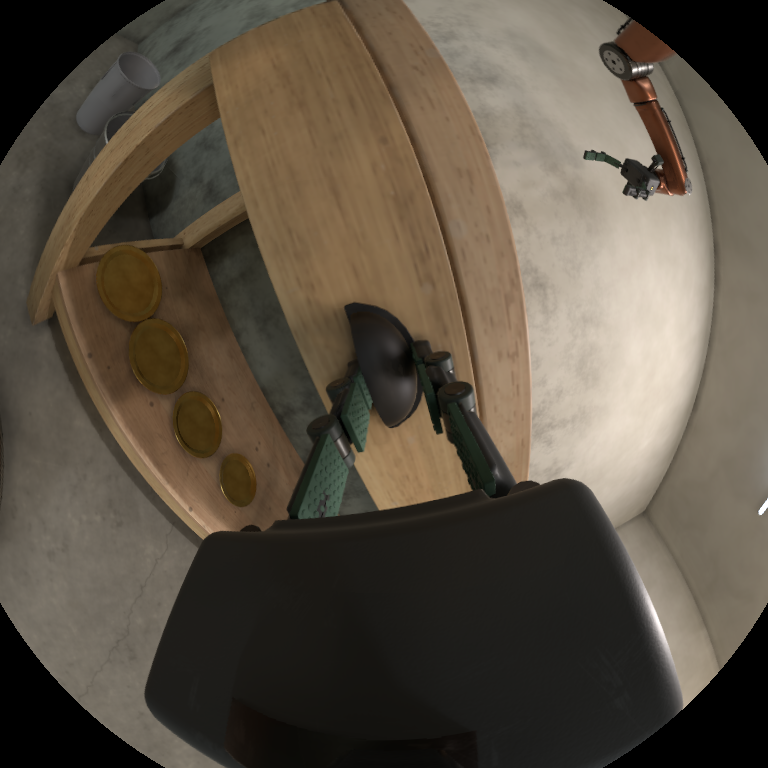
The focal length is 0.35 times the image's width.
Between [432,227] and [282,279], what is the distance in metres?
0.105

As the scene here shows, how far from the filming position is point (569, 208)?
1.952ft

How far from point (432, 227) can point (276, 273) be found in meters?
0.108

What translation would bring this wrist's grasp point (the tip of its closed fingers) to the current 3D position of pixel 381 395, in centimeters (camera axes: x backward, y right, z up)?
(-0.1, -0.7, -1.1)

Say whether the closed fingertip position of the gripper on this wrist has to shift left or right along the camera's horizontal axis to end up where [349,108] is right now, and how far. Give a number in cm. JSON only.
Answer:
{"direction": "left", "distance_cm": 2.8}

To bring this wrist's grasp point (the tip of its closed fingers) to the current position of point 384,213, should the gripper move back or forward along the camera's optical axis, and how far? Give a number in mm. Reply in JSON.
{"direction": "back", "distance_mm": 27}

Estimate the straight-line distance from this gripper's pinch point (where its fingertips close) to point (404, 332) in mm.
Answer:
33

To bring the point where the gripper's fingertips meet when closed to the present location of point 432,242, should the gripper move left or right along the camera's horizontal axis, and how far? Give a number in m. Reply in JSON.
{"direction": "right", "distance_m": 0.026}

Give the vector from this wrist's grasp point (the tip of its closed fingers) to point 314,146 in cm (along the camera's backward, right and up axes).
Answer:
(5.0, -5.0, 15.0)

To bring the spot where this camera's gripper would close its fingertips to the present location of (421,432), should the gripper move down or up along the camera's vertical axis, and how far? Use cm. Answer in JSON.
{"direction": "down", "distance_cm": 4.5}

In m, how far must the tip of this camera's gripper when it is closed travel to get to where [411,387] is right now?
0.019

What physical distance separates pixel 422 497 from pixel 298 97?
1.202ft

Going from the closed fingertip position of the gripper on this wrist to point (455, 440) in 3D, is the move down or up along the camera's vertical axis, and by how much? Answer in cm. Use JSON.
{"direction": "down", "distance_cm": 2.7}

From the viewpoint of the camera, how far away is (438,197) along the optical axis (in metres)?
0.142

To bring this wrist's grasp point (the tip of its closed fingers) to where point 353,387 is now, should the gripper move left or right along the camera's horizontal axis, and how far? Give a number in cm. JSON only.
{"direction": "left", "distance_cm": 2.2}

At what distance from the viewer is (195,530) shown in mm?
476

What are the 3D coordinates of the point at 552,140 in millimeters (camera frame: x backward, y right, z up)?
(-483, 556, 803)

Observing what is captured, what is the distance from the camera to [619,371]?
0.858 m

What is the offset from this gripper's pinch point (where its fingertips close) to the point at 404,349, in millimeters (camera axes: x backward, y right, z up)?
(-4, 8, 19)

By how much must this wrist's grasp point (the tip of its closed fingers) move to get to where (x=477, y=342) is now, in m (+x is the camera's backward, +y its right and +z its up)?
(-0.018, 0.064, 0.027)
